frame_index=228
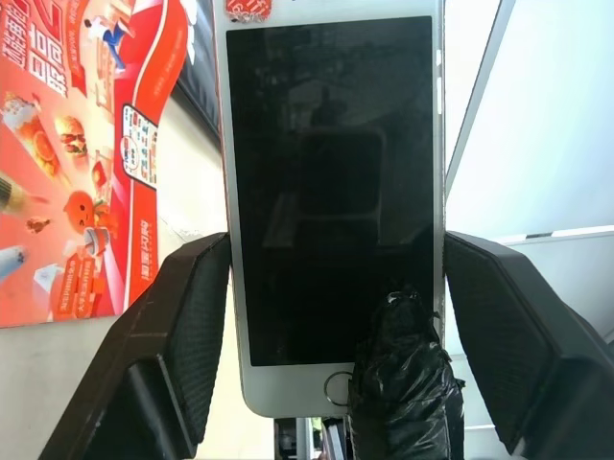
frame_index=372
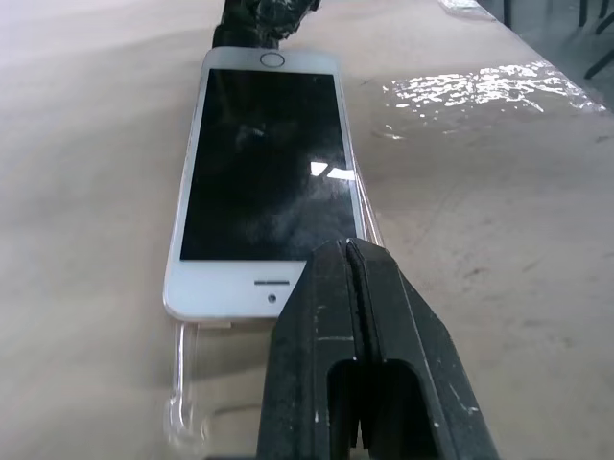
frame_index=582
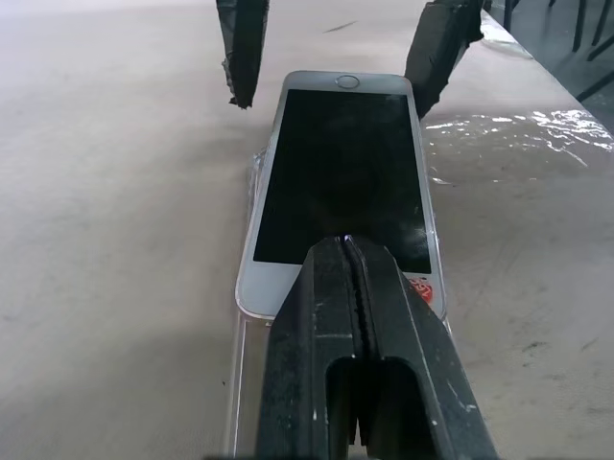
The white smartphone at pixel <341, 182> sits 124 millimetres from the camera.
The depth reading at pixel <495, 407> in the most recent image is 95 millimetres.
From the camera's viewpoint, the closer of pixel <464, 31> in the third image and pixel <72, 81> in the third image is pixel <464, 31> in the third image.
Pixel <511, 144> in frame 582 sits 162 millimetres from the camera.
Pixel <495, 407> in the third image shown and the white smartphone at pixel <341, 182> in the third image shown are 77 millimetres apart.
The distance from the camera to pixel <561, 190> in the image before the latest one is 128 millimetres.
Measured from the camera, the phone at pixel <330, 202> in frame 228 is 96 millimetres away.
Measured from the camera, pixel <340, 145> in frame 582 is 134 millimetres away.
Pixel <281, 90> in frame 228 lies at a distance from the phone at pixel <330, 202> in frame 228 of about 31 millimetres.
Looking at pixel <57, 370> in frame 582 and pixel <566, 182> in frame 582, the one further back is pixel <566, 182> in frame 582.
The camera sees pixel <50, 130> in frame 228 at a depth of 154 millimetres.
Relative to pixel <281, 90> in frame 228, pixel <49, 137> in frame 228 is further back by 59 millimetres.
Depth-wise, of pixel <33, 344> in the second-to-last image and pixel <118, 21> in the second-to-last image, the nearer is pixel <33, 344> in the second-to-last image.
